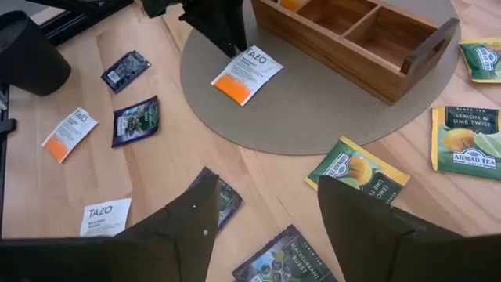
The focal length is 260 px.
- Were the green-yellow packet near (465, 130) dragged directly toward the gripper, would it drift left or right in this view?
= left
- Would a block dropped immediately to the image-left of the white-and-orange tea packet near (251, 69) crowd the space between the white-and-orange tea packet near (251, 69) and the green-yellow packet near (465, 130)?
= no
